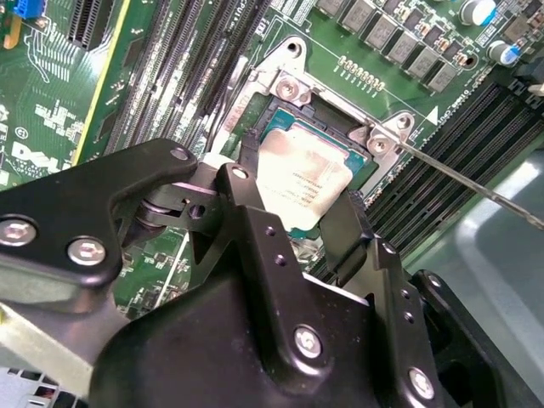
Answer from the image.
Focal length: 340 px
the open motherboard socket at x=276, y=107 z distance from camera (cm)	13.5
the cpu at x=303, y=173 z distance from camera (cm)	14.6
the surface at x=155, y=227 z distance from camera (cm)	10.1
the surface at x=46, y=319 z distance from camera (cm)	5.6
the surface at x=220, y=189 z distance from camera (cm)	10.4
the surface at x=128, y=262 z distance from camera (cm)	18.6
